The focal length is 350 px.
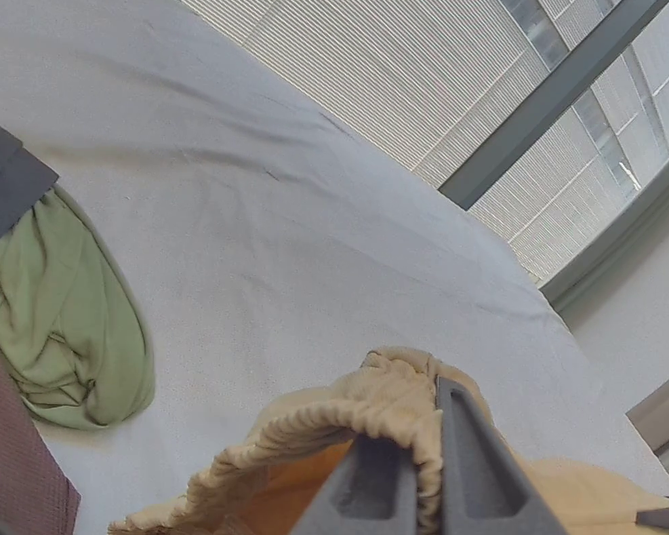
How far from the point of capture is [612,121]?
1.201m

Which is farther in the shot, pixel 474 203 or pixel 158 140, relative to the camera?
pixel 474 203

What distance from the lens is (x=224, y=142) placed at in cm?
47.8

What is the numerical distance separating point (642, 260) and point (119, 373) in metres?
2.239

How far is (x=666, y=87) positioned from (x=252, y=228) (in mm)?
2039

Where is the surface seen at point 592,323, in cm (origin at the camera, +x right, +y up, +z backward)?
(143.6, -38.0, -167.0)

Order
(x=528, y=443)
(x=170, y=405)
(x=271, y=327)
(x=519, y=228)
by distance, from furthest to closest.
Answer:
1. (x=519, y=228)
2. (x=528, y=443)
3. (x=271, y=327)
4. (x=170, y=405)

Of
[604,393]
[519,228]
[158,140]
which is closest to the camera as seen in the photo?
[158,140]

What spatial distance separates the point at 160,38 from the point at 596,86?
5.160ft

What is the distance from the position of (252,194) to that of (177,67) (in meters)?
0.292

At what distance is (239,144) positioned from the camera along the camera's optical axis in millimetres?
506

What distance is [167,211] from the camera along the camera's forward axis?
0.330m

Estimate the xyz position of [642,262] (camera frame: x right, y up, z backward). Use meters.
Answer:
(1.700, -0.047, -1.490)

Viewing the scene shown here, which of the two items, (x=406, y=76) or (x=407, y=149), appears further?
(x=407, y=149)

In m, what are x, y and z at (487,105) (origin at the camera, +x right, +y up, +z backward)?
(0.604, 0.649, -1.216)

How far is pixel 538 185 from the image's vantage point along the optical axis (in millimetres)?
1404

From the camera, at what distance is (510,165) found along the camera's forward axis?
1.296m

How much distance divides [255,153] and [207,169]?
0.126 m

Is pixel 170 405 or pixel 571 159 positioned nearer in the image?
pixel 170 405

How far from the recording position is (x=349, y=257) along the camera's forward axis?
509mm

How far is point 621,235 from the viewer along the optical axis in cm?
151.2

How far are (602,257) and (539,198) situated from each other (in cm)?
62.5

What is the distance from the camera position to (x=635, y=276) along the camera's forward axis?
1515 millimetres
